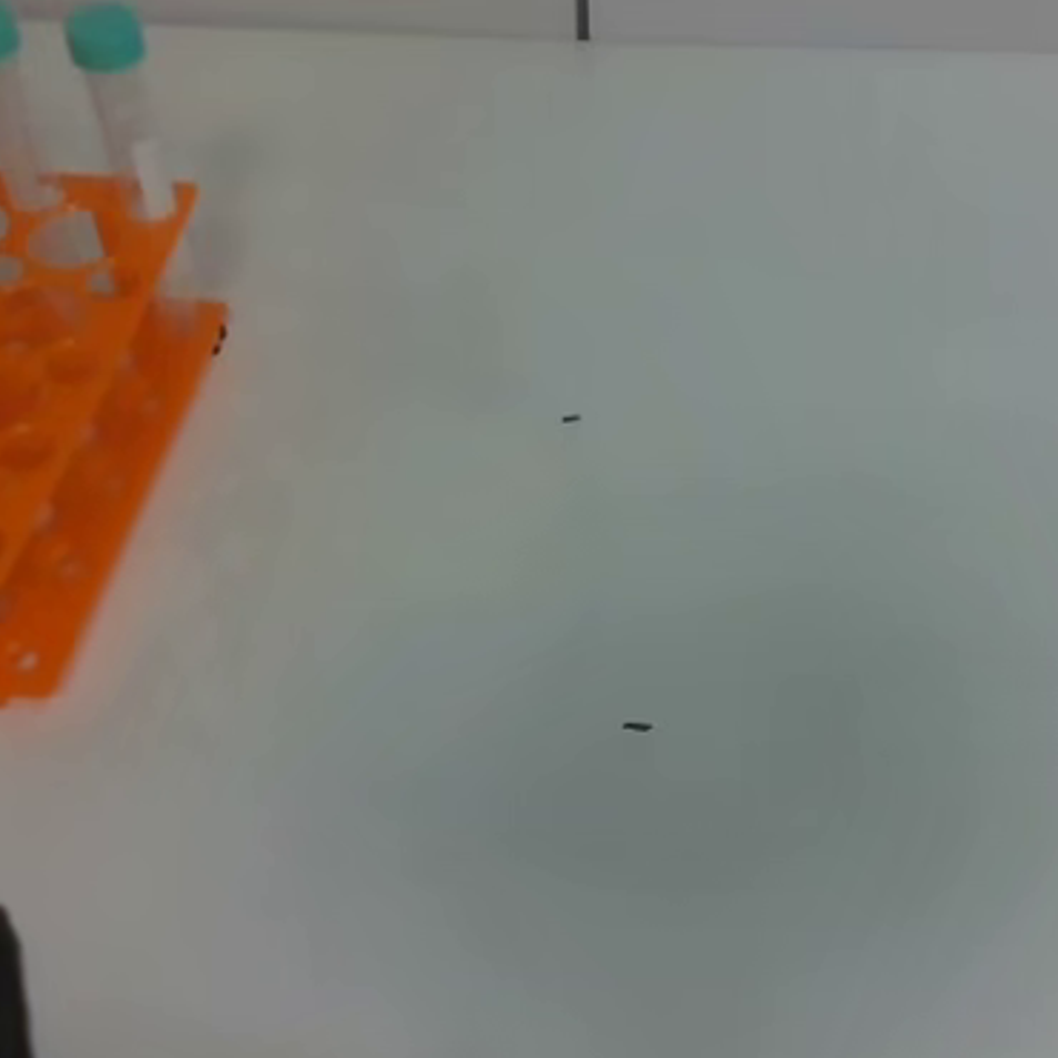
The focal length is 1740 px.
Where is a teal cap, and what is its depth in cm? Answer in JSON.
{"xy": [104, 35], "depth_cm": 49.5}
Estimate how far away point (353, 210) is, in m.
0.62
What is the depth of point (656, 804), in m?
0.46
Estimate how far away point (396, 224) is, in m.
0.62
